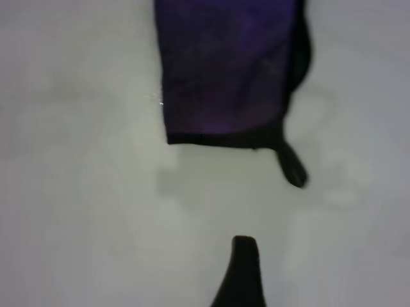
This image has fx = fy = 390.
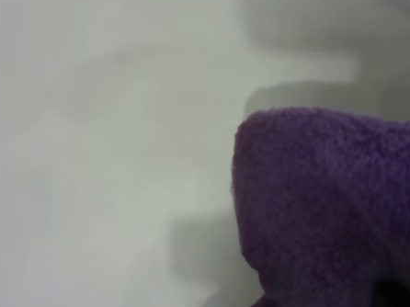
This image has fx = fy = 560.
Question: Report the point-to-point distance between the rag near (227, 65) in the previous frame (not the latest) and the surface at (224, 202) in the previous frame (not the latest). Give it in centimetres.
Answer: 11.9

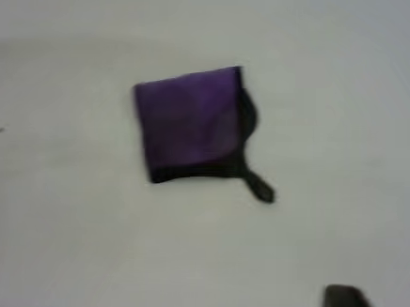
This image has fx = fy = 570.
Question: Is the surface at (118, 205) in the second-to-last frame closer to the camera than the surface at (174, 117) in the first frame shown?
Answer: Yes

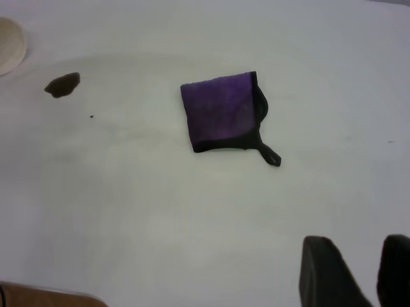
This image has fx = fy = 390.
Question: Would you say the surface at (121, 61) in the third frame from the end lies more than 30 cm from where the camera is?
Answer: No

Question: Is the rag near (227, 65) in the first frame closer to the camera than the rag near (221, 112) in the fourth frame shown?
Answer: Yes

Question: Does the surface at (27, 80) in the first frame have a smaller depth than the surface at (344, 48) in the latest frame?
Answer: Yes

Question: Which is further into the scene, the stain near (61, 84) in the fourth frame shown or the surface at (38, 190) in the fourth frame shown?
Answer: stain near (61, 84) in the fourth frame shown

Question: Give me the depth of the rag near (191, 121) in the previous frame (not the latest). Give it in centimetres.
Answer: 57.6

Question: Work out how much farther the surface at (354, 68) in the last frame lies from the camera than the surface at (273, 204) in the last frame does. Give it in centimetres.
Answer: 11.5

